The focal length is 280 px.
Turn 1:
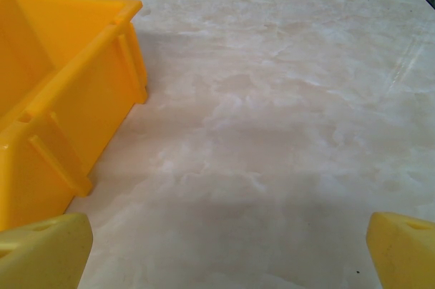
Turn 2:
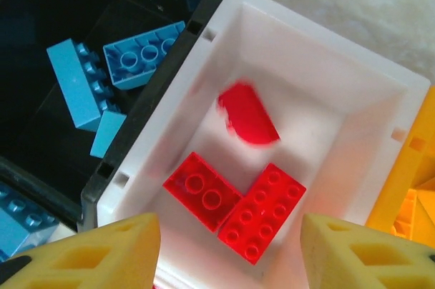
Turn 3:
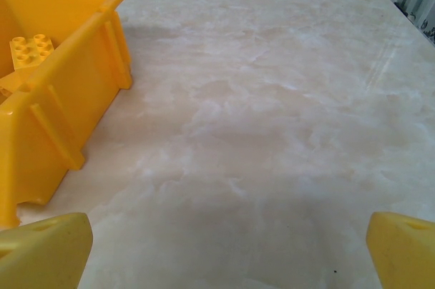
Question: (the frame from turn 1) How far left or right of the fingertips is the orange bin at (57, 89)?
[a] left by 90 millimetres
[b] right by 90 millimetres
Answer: [a]

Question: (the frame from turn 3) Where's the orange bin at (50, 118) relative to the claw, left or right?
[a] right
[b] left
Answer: [b]

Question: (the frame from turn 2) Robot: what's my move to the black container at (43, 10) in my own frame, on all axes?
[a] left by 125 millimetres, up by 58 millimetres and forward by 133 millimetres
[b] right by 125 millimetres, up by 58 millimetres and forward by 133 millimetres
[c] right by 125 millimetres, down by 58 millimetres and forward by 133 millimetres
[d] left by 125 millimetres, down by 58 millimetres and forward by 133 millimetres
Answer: [a]

